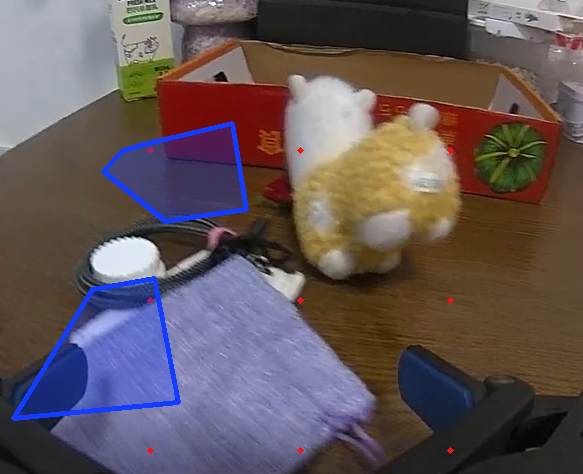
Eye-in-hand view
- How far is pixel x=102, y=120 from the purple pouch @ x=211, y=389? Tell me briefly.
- Roughly 43.1 cm.
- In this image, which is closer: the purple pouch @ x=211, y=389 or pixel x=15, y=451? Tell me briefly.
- Going with pixel x=15, y=451.
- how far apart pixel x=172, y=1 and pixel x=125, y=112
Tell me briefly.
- Roughly 16.0 cm in a straight line.
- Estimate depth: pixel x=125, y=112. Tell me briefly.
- 53.0 cm, roughly.
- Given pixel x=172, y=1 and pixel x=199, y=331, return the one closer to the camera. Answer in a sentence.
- Pixel x=199, y=331 is the nearer one.
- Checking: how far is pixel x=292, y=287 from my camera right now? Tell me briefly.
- 24.0 cm.
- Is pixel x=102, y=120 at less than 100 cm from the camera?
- Yep
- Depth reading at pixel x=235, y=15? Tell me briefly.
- Close to 54.4 cm.
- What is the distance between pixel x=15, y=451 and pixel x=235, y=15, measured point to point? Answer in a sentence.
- That's roughly 57.5 cm.
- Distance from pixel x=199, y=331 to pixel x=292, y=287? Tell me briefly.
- Just about 6.8 cm.
